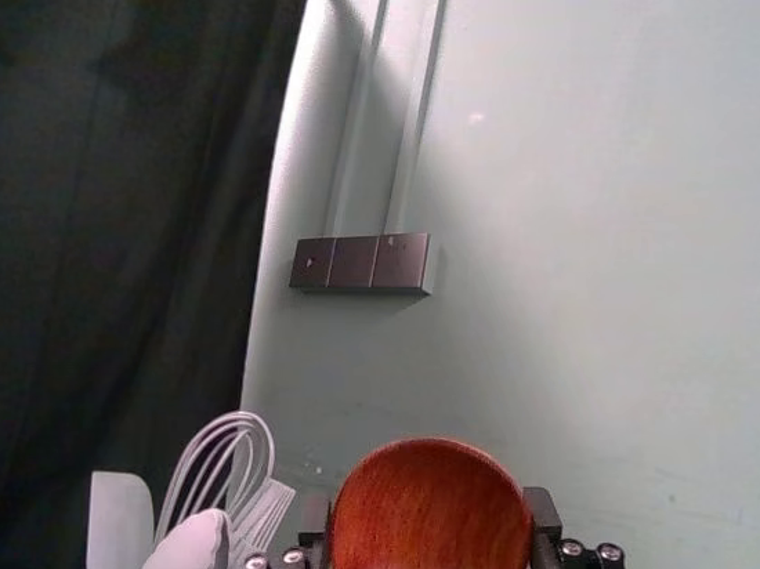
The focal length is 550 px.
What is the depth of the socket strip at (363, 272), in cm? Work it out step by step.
Actual span ≈ 9.2 cm
Edges: (363, 236), (363, 293)
Span in pixels = 293 - 236 = 57 px
Depth = focal length * actual span / span in pixels = 550 * 9.2 / 57 = 88.8 cm
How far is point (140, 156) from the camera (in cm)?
84.6
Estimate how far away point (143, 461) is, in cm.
84.9
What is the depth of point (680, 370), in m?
0.630
